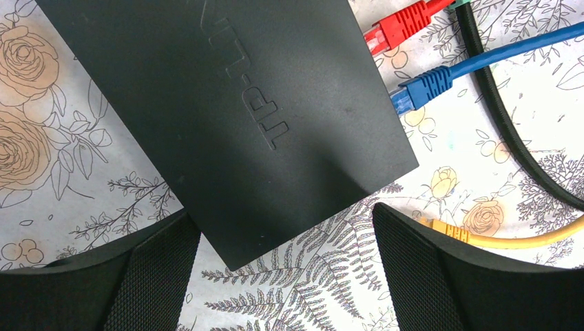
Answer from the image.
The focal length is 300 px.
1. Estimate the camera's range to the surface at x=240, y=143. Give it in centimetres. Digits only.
12.1
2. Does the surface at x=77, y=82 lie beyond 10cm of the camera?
Yes.
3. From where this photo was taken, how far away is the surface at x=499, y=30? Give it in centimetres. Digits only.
15.2
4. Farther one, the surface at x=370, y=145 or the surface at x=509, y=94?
surface at x=509, y=94
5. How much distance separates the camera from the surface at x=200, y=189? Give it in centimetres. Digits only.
12.4
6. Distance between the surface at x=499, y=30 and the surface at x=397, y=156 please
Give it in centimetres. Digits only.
9.2
